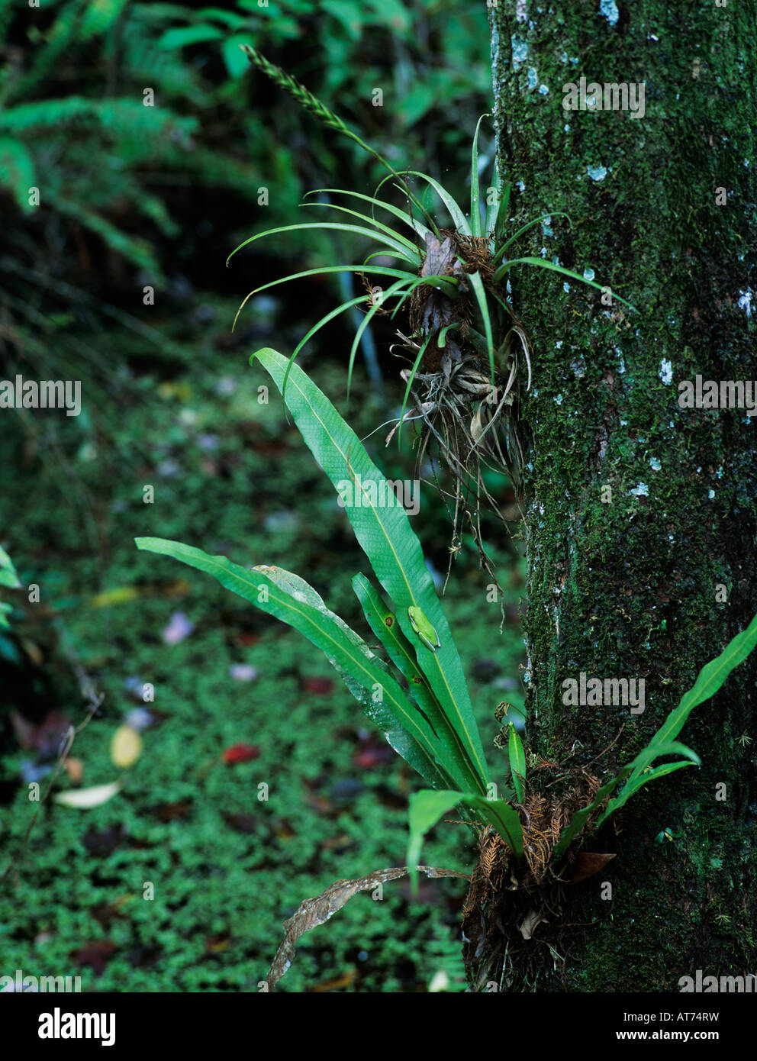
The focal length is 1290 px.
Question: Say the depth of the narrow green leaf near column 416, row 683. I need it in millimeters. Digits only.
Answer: 1082

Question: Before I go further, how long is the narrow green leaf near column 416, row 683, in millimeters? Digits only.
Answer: 199

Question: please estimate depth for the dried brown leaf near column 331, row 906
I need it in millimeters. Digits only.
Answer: 1011

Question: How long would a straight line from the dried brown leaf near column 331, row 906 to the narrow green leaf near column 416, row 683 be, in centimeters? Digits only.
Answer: 19.3

